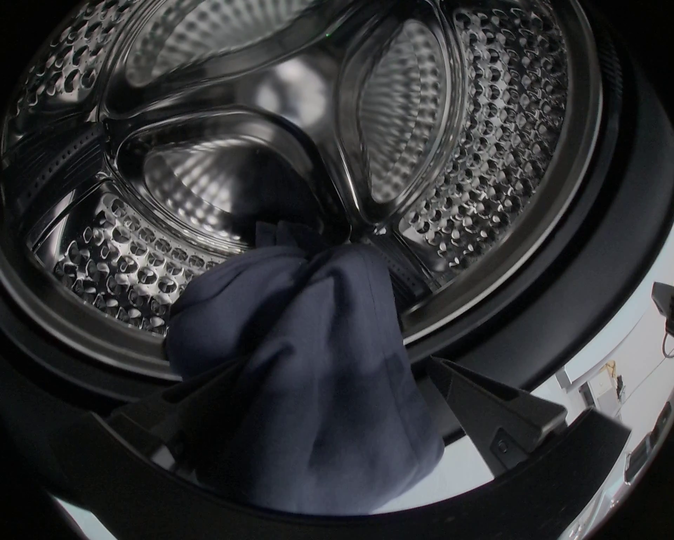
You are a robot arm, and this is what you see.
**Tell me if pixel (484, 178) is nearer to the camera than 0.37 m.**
yep

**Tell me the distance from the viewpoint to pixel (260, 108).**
0.142 m

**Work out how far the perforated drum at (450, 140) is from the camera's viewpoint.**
0.226 m

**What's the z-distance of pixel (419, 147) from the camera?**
0.263 m

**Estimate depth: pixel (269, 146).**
0.184 m

